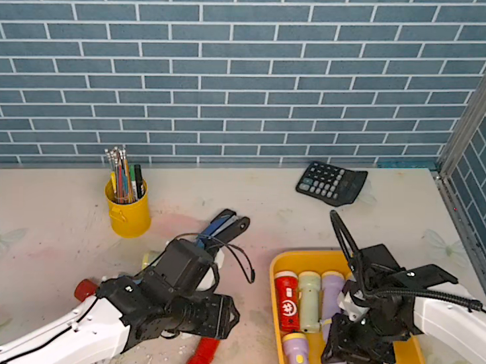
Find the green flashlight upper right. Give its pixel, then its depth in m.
(310, 283), 0.982 m
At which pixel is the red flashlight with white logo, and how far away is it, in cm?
(286, 284), 98.7 cm
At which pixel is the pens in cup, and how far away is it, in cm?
(127, 184), 105.3 cm
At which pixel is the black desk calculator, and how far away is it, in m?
(334, 186), 1.175 m
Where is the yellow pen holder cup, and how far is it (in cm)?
(131, 220), 105.3 cm
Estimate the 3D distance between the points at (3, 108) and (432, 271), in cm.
97.5
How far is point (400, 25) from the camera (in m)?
0.993
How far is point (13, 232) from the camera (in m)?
1.112
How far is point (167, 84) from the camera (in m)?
1.095
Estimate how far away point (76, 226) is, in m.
1.125
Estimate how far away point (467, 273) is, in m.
1.049
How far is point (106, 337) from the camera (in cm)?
54.6
